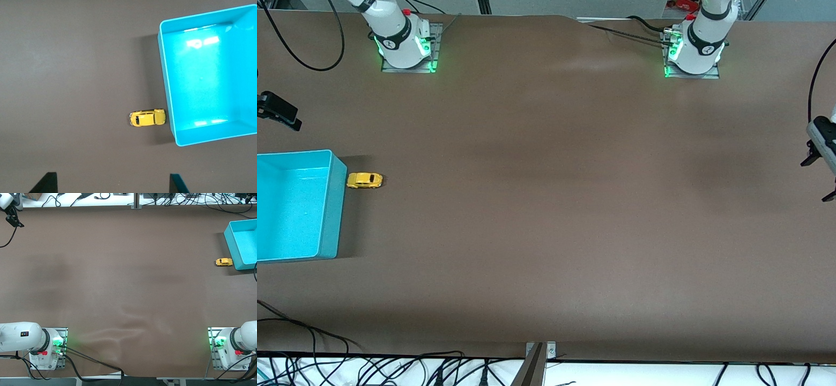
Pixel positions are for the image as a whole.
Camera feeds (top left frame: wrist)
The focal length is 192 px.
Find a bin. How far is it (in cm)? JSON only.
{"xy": [167, 77], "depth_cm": 50.0}
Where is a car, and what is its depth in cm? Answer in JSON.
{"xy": [147, 118], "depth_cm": 57.4}
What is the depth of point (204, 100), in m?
0.595
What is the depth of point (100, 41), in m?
0.567
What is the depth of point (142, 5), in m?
0.551
